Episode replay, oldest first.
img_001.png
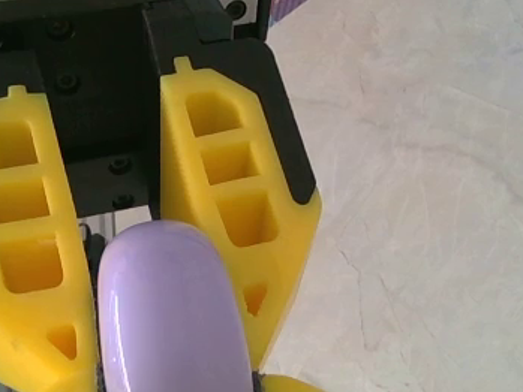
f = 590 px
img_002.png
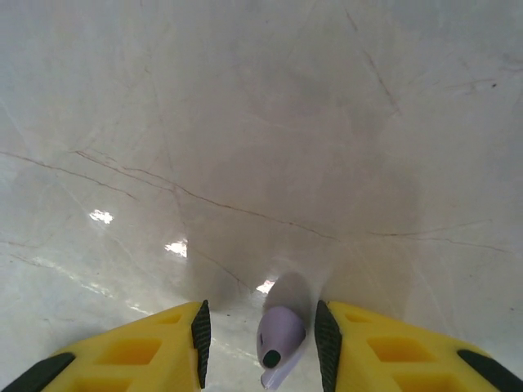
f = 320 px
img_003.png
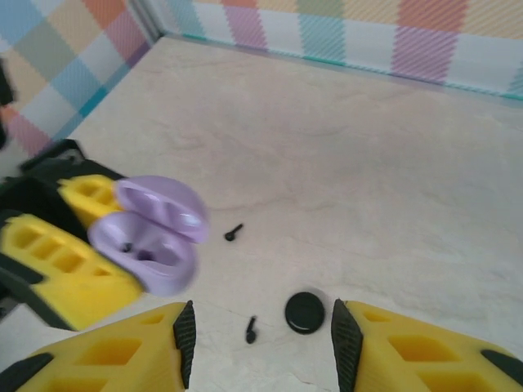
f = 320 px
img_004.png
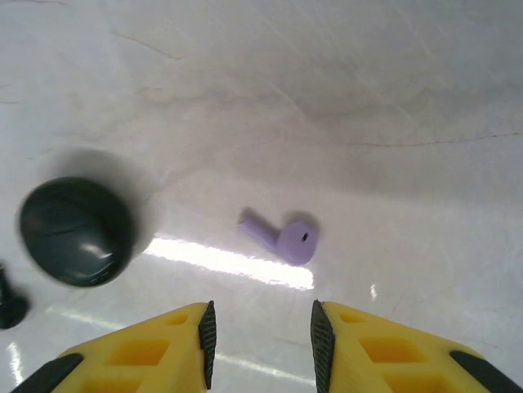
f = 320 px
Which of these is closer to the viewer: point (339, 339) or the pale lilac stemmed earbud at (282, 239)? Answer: point (339, 339)
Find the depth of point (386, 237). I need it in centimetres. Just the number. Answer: 12.8
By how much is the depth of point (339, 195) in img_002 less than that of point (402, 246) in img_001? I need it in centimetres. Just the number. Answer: 36.6
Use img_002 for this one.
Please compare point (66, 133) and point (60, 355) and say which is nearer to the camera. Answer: point (60, 355)
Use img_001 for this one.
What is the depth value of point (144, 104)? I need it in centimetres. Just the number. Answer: 14.3
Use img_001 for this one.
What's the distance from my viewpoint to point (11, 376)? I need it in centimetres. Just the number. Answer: 9.8
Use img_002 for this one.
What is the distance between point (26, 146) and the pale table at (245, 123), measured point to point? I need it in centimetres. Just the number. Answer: 6.3
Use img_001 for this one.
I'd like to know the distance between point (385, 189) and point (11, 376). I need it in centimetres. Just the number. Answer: 40.9
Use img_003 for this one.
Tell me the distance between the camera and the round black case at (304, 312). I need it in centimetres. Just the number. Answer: 38.1
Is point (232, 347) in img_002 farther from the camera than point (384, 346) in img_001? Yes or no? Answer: No
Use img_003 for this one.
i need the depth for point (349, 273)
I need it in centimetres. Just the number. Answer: 40.8
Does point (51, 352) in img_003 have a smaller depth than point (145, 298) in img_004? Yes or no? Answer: Yes
